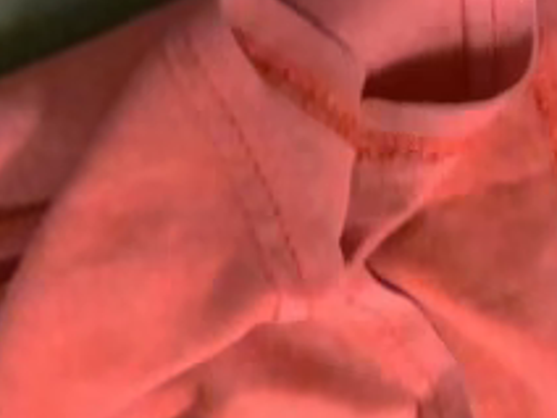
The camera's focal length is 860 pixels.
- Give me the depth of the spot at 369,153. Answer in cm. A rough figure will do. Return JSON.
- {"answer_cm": 17}
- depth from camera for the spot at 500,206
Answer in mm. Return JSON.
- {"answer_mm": 186}
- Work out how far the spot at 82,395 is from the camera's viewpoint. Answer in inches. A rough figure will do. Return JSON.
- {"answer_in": 7}
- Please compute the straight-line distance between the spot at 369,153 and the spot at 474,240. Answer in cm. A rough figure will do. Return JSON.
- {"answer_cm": 4}
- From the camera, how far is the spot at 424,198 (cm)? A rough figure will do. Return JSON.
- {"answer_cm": 18}
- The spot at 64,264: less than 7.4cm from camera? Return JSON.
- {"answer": false}
